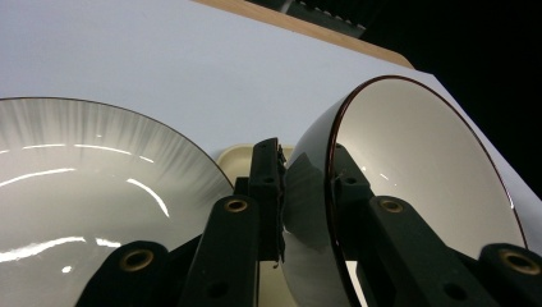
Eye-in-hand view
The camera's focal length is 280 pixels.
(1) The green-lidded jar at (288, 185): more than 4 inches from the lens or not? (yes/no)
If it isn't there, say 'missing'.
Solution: missing
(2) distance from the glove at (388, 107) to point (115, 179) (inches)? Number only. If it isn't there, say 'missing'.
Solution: missing
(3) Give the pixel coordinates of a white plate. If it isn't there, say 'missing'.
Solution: (77, 192)
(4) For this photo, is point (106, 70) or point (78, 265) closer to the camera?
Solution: point (78, 265)
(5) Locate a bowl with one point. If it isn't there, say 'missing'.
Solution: (409, 166)
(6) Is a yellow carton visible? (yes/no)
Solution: no
